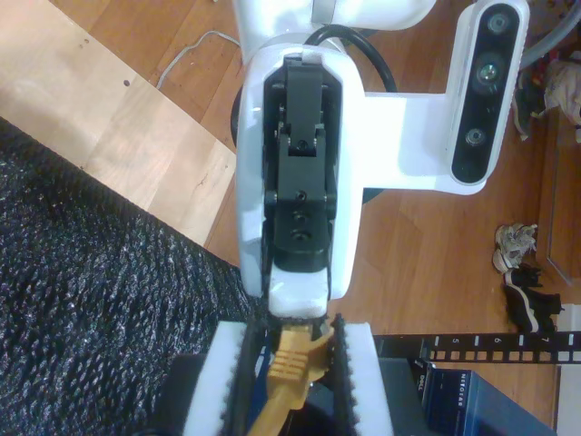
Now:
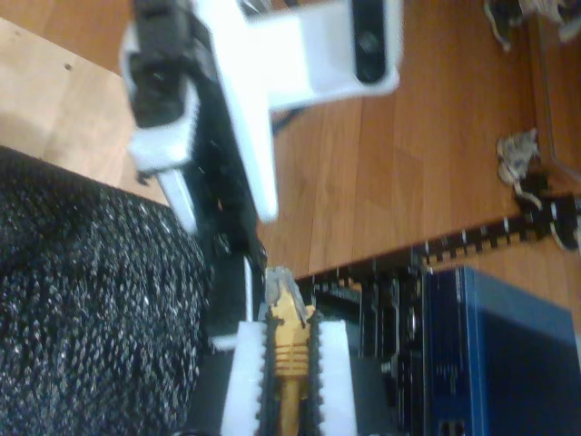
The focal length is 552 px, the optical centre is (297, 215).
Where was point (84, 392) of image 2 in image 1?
[75, 417]
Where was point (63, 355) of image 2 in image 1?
[64, 374]
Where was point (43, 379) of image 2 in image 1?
[39, 395]
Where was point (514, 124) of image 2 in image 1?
[517, 216]
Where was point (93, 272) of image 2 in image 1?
[112, 296]
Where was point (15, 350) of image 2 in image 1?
[21, 360]
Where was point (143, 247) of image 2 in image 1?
[164, 280]
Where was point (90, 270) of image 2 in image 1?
[110, 293]
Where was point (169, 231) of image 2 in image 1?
[191, 268]
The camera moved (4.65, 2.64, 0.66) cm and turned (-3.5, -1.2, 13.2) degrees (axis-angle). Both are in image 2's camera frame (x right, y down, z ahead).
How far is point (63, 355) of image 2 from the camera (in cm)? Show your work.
Same point in image 1: (64, 374)
Lens distortion: small
With the camera's turn undone = (64, 374) rotated by (3.5, 1.2, -13.2) degrees = (119, 383)
Shift in x = 119 - 63 = 56 px
Pixels from centre = 119 - 297 = -178 px
Depth = (focal length * move right - pixels from centre * move ahead) / shift = (552 * 4.65 - (-178) * 0.66) / 56 = (2566.8 - (-117.48)) / 56 = 2684.28 / 56 = 47.9 cm
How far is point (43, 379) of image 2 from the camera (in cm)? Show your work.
Same point in image 1: (39, 395)
Lens distortion: small
With the camera's turn undone = (39, 395) rotated by (3.5, 1.2, -13.2) degrees = (101, 408)
Shift in x = 101 - 43 = 58 px
Pixels from centre = 101 - 297 = -196 px
Depth = (focal length * move right - pixels from centre * move ahead) / shift = (552 * 4.65 - (-196) * 0.66) / 58 = (2566.8 - (-129.36)) / 58 = 2696.16 / 58 = 46.5 cm
